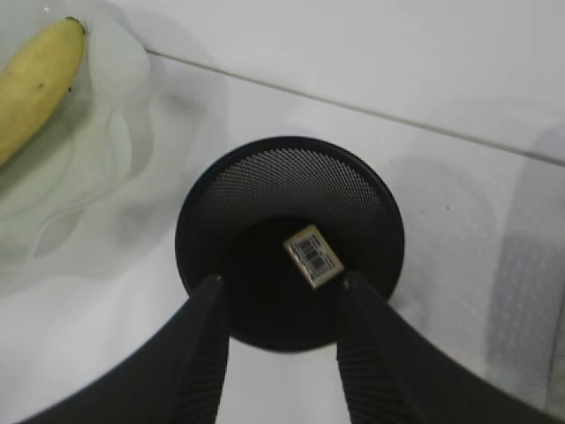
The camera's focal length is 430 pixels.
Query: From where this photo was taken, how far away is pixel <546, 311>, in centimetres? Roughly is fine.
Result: Pixel <546, 311> sits about 24 centimetres away.
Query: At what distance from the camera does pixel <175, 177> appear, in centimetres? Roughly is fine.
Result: 28 centimetres, roughly.
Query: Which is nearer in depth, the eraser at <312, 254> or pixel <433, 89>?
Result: The nearer one is the eraser at <312, 254>.
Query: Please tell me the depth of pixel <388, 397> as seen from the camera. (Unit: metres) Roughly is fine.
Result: Estimated at 0.07 metres.
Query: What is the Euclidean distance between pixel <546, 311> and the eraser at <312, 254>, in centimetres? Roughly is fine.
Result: Somewhere around 13 centimetres.
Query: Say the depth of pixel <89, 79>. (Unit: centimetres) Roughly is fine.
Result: Pixel <89, 79> sits about 29 centimetres away.
